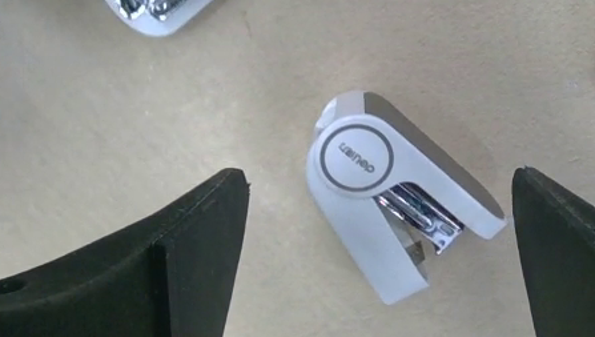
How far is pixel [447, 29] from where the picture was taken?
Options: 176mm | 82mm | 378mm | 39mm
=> 176mm
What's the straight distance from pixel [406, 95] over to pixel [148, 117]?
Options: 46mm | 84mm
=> 84mm
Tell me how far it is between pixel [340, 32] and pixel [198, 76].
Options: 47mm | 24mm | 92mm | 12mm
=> 47mm
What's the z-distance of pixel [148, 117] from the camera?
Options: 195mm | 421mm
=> 195mm
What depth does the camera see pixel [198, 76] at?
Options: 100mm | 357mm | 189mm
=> 189mm
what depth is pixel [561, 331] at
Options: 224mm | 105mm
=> 105mm
